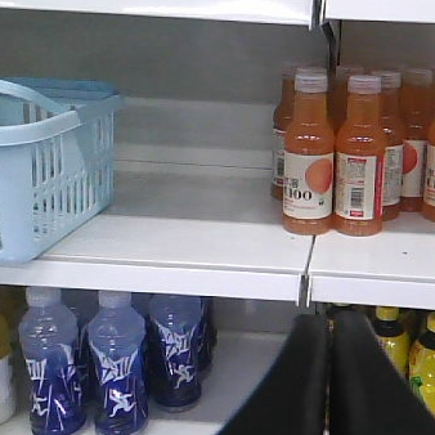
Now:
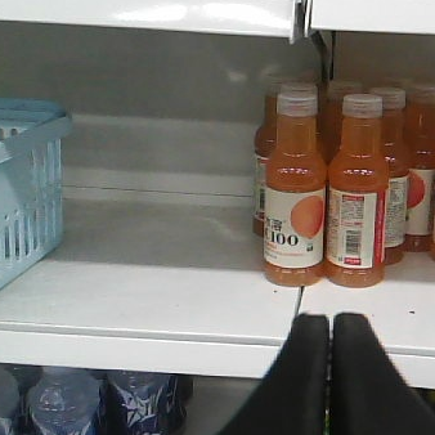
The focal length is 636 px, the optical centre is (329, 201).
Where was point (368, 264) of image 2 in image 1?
[369, 216]
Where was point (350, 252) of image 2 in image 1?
[354, 206]
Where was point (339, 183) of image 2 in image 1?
[345, 148]
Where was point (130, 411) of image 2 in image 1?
[168, 345]
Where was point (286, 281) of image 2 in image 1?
[301, 230]
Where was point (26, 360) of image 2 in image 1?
[92, 286]
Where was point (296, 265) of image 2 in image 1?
[310, 217]
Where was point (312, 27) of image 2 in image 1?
[325, 18]
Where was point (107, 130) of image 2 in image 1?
[145, 111]
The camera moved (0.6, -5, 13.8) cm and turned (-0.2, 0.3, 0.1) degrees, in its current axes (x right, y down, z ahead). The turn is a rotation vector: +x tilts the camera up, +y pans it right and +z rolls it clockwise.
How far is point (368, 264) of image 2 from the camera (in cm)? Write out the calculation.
In image 1: (369, 216)
Lens distortion: small
Without the rotation = (369, 216) rotated by (0.2, -0.3, -0.1) degrees = (366, 214)
Disparity in y = 214 - 264 = -50 px
Pixels from centre = 214 - 201 = 13 px
Depth = (focal length × move down - pixels from centre × move ahead) / disparity = (636 × (-5) - 13 × 13.8) / (-50) = (-3180 - 179.4) / (-50) = -3359.4 / (-50) = 67.2 cm
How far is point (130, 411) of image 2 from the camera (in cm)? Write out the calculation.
In image 1: (168, 345)
Lens distortion: small
Without the rotation = (168, 345) rotated by (0.2, -0.3, -0.1) degrees = (165, 343)
Disparity in y = 343 - 411 = -68 px
Pixels from centre = 343 - 201 = 142 px
Depth = (focal length × move down - pixels from centre × move ahead) / disparity = (636 × (-5) - 142 × 13.8) / (-68) = (-3180 - 1959.6) / (-68) = -5139.6 / (-68) = 75.6 cm
